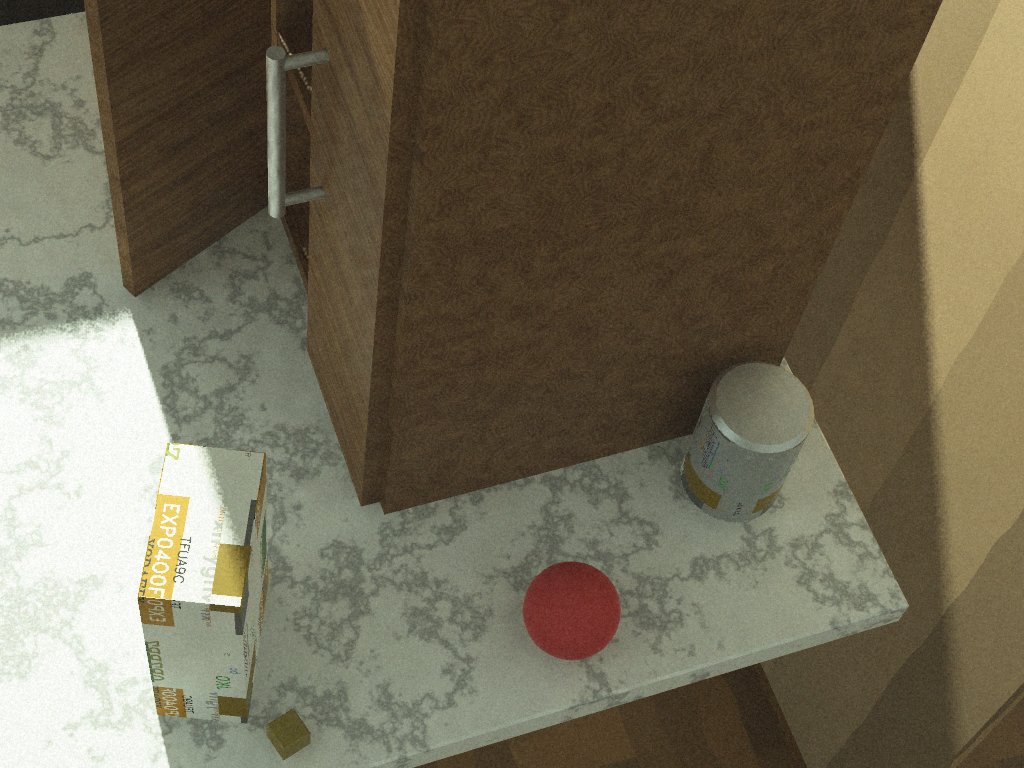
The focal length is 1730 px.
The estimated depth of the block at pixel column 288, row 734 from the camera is 44.2 in.
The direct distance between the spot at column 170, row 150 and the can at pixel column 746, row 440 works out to 17.6 in.
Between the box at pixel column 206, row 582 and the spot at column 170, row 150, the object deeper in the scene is the spot at column 170, row 150.
